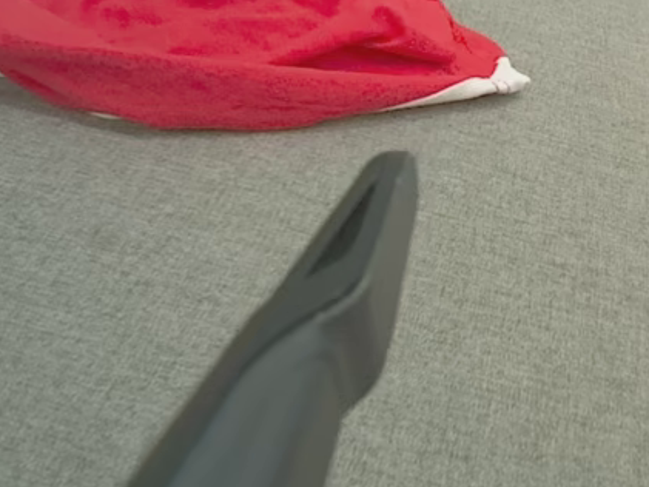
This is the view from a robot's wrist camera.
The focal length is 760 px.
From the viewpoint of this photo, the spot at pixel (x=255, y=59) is 271 millimetres away.
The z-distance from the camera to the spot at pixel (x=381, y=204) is 95 millimetres.
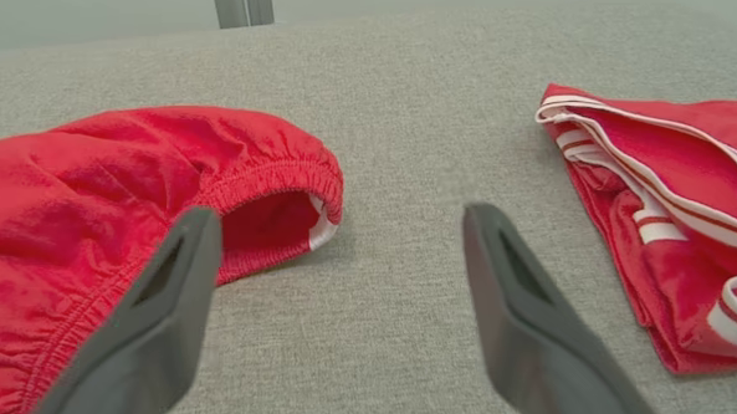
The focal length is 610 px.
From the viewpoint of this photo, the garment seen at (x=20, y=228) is 233 millimetres away.
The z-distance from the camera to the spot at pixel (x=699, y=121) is 318 millimetres.
